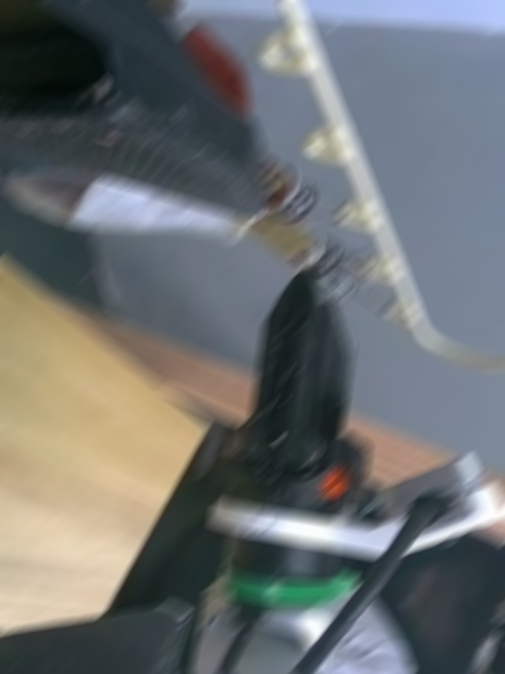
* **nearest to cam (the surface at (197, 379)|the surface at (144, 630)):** The surface at (144, 630).
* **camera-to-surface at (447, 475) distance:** 9.5 inches.
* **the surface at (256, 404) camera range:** 10.3 inches.
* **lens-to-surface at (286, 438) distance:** 9.7 inches.
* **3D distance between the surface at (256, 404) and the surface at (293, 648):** 3.9 inches.
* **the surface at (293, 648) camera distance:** 9.6 inches.
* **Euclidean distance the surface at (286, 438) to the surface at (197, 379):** 14.0 inches.
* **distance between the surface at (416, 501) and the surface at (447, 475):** 0.7 inches.
